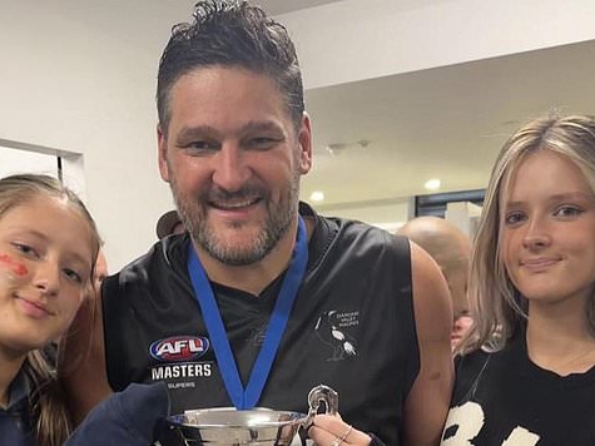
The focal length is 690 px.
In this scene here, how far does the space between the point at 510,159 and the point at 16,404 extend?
969mm

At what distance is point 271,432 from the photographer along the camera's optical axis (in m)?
0.93

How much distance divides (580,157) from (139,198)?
3107mm

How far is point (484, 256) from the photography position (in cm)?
135

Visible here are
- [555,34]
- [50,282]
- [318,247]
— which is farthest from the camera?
[555,34]

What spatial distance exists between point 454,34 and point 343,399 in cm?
318

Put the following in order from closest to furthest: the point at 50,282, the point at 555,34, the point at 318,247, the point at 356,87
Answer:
the point at 50,282, the point at 318,247, the point at 555,34, the point at 356,87

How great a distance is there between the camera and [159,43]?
4.16m

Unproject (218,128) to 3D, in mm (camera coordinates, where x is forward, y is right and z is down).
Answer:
(1145, -132, -158)

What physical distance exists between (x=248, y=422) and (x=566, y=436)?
0.51m

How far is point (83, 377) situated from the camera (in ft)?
4.21

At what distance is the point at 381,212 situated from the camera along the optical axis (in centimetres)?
1067

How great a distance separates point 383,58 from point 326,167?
334 centimetres

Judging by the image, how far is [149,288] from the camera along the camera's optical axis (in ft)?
4.30

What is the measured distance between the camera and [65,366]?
4.20 feet

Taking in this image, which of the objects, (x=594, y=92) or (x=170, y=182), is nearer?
(x=170, y=182)

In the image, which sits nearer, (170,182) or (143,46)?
(170,182)

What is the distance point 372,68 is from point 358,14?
0.34 m

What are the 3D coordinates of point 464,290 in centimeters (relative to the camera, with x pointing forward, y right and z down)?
(249, 59, 24)

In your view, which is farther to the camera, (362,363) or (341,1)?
(341,1)

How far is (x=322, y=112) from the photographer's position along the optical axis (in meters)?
5.13

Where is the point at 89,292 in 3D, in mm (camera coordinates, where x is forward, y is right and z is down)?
(1278, -391, 131)

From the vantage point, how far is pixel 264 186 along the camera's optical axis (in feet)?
3.83
